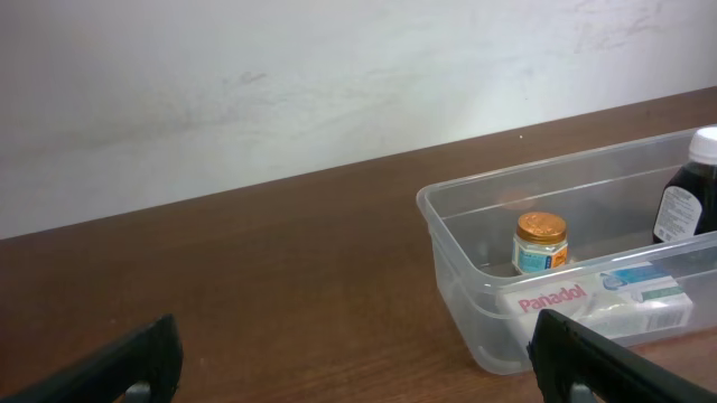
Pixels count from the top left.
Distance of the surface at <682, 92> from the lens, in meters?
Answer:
Looks like 0.682 m.
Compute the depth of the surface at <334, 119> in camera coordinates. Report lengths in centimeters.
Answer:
Close to 59.1 cm.
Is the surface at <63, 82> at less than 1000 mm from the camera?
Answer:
yes
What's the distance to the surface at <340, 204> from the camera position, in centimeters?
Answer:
About 51.5 cm from the camera.
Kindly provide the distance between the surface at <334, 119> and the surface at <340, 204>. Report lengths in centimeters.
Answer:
approx 15.8 cm
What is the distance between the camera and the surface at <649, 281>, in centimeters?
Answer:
The surface at <649, 281> sits about 22.9 cm away.
